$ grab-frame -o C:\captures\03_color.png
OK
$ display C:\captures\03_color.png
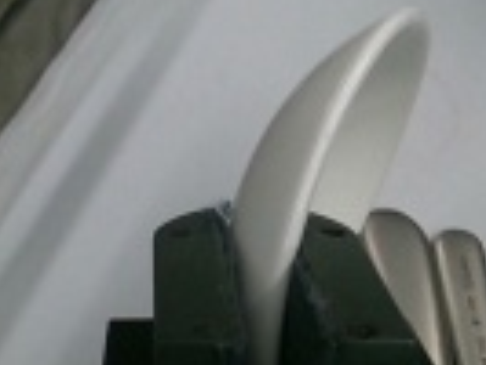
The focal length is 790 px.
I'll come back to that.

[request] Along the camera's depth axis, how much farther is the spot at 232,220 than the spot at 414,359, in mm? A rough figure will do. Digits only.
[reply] 34
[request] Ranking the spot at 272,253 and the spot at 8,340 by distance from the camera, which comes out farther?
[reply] spot at 8,340
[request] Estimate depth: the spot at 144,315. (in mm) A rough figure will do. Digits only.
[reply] 183
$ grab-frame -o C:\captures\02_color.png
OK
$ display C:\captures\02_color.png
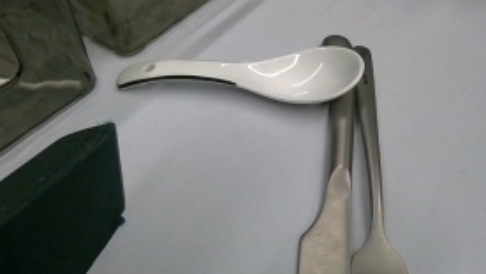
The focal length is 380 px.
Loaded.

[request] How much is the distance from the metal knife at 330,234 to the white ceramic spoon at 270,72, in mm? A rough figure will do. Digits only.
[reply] 97
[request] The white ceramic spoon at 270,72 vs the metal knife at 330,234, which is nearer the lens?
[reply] metal knife
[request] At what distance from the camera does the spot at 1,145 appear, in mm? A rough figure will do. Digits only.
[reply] 188
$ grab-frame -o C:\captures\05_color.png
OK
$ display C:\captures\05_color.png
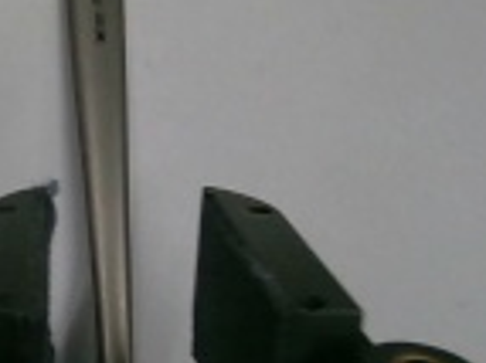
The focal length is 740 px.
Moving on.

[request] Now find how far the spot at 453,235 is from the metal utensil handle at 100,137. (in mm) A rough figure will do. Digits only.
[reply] 71
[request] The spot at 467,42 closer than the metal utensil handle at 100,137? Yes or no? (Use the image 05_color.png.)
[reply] no
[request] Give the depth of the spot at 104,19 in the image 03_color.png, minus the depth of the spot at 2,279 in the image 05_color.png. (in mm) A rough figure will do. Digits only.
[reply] 162
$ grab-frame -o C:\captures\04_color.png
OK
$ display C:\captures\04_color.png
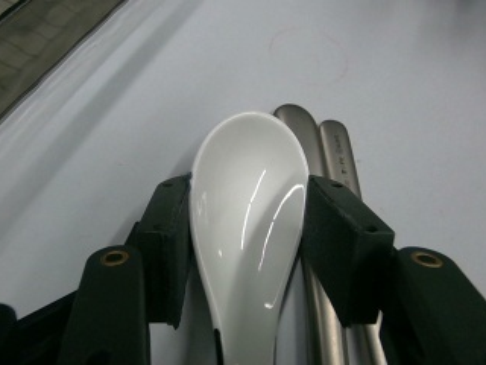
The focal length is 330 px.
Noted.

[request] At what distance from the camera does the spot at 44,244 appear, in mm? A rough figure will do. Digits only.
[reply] 101
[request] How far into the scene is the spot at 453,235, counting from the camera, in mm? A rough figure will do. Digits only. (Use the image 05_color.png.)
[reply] 157
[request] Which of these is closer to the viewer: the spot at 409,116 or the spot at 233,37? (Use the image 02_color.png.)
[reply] spot at 409,116
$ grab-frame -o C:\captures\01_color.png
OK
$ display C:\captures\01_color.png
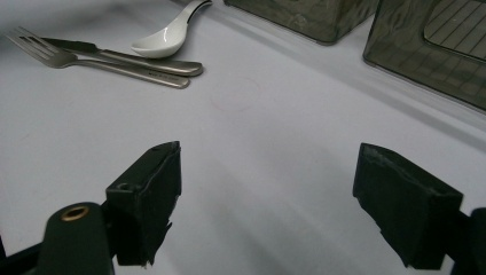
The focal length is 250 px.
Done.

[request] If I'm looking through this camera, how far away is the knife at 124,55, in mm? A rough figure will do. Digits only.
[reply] 232
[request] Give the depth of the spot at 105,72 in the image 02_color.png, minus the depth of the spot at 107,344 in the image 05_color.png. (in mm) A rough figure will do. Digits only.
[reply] 107
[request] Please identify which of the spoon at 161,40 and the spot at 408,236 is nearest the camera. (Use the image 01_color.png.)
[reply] spot at 408,236
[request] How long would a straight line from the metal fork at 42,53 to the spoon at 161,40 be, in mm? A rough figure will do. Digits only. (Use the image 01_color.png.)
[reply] 123
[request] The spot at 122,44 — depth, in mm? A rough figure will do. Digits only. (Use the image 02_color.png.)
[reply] 228
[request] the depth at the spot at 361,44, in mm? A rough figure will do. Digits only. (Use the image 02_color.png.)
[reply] 243
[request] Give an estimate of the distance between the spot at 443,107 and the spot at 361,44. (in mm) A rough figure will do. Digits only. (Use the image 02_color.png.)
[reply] 67
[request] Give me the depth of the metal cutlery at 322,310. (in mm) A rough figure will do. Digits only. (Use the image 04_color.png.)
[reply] 103
